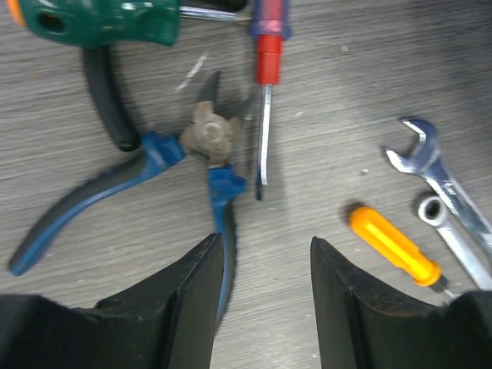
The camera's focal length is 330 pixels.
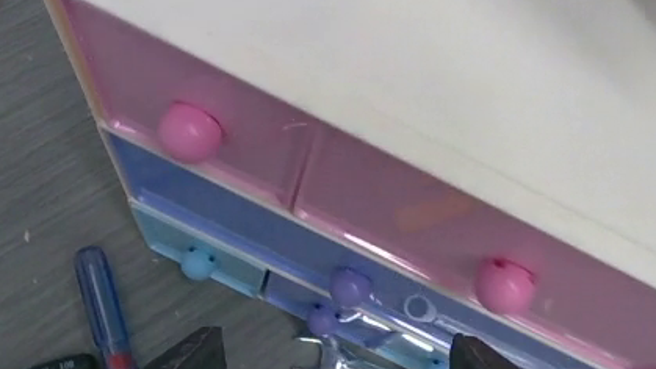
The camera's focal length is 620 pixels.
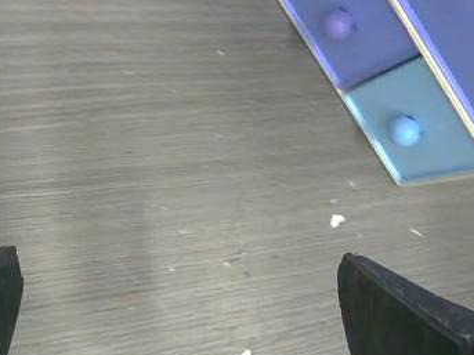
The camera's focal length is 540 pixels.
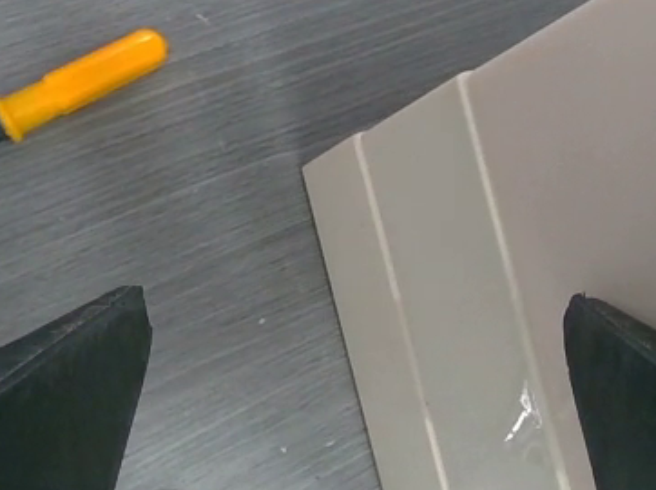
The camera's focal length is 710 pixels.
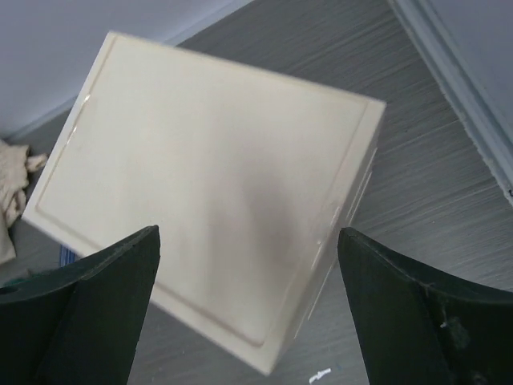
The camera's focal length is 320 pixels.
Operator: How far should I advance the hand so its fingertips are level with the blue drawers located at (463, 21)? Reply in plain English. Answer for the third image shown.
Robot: 14.3 cm forward.
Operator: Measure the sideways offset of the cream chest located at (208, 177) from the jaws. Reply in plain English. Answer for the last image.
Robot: About 2.7 cm to the left, I think.
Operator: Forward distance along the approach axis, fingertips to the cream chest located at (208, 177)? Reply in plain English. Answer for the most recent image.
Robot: I'd say 6.2 cm.
